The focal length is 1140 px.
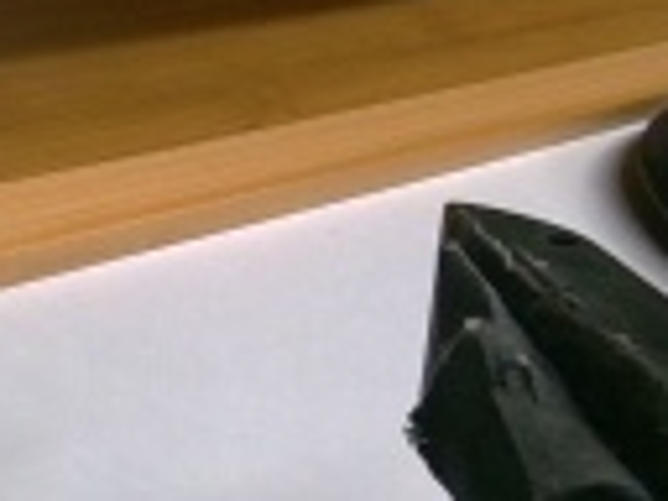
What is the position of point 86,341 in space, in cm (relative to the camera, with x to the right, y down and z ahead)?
(-4.7, 1.8, 21.3)

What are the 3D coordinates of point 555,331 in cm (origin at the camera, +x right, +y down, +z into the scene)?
(1.6, 0.6, 9.2)

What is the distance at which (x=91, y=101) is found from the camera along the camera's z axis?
10.39 inches

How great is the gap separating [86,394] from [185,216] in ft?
0.17

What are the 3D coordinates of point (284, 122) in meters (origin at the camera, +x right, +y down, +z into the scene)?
(-0.013, -0.031, 0.283)

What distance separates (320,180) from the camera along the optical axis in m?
0.27

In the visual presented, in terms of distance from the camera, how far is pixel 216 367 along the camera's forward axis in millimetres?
220

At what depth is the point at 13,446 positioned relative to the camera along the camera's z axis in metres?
0.19

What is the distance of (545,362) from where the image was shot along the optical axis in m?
0.09

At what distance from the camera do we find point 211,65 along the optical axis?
0.958 ft

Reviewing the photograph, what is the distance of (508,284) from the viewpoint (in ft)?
0.32

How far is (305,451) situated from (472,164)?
114 millimetres

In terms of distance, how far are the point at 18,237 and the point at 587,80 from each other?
179 mm

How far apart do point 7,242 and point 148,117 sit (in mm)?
64

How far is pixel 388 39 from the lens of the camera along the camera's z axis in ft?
1.09

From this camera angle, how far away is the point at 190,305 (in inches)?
9.07

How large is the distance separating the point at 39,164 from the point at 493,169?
121 millimetres
